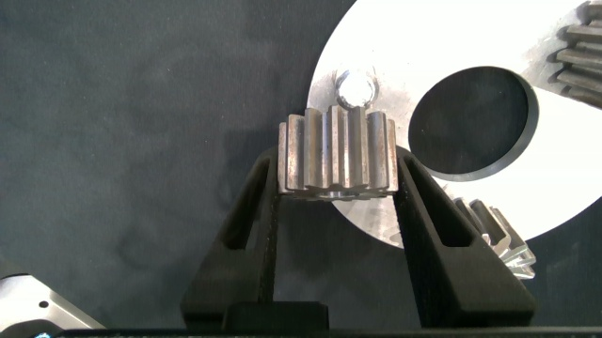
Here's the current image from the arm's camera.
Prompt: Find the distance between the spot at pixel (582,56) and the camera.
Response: about 10.3 cm

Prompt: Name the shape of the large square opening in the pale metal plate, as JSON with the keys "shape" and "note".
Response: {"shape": "round", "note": "The large opening is not square."}

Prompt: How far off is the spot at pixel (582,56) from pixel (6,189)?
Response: about 28.2 cm

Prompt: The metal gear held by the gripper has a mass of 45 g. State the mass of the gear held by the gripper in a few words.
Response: 45 g

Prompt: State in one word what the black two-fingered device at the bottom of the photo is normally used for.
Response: Gripping

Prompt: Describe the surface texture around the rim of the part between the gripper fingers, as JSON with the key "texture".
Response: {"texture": "ridged with evenly spaced teeth"}

